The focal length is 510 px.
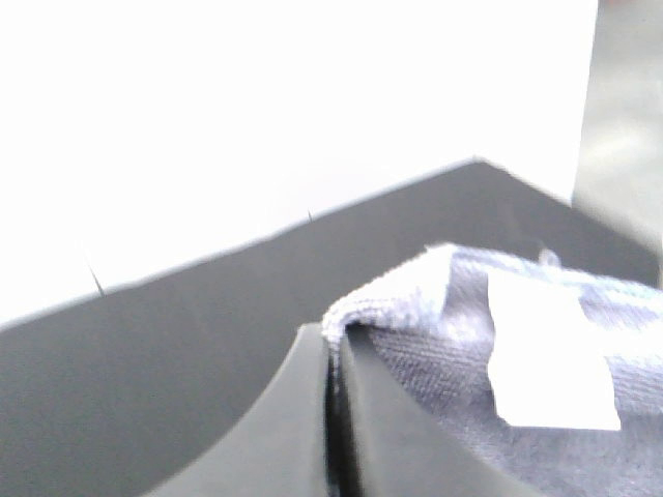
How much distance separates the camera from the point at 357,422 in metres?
0.079

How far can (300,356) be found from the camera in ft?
0.321

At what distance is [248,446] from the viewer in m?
0.070

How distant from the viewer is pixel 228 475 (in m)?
0.062

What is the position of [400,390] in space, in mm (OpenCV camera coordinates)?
(12, 28, 87)

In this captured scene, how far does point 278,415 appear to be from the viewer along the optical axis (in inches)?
3.10

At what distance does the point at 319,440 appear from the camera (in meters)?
0.074

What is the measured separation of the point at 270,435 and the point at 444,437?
0.081 ft

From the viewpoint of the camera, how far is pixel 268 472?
0.063 metres

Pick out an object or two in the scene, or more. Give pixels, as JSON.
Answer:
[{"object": "white label", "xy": [549, 353]}]

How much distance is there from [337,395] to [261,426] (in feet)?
0.106

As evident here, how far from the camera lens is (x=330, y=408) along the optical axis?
0.346ft

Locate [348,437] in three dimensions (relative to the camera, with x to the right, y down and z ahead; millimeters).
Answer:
(3, 37, 89)
